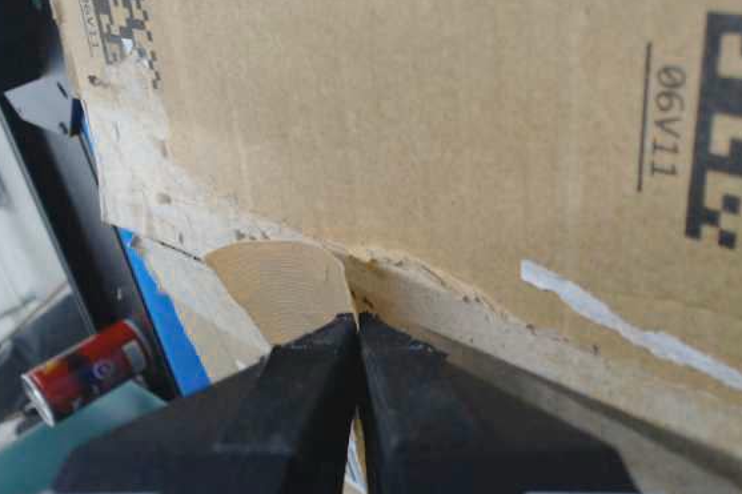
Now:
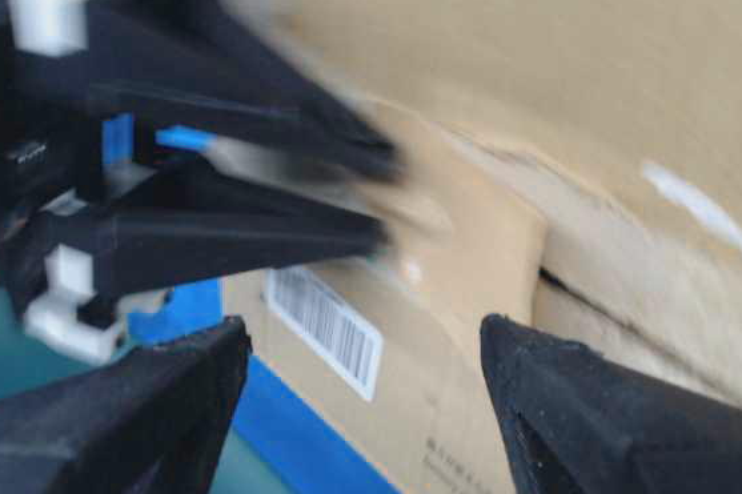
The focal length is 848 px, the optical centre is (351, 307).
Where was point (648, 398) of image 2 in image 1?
on the gripper
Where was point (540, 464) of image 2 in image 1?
on the gripper
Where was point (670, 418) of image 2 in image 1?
on the gripper
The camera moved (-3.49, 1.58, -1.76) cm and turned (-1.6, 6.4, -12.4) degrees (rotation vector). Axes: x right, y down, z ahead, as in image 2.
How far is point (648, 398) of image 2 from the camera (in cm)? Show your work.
Same point in image 1: it moves with the camera, so can't triangulate
Depth: about 9.4 cm
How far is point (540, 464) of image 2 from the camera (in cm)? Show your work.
Same point in image 1: it moves with the camera, so can't triangulate
Depth: about 12.5 cm
